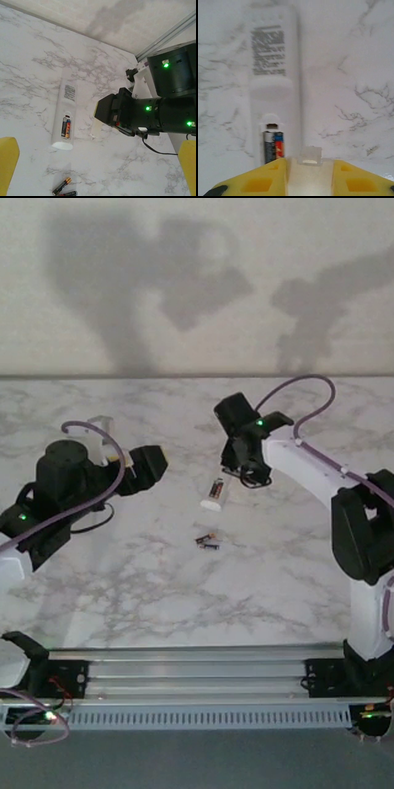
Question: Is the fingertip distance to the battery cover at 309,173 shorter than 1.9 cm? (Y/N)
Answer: Y

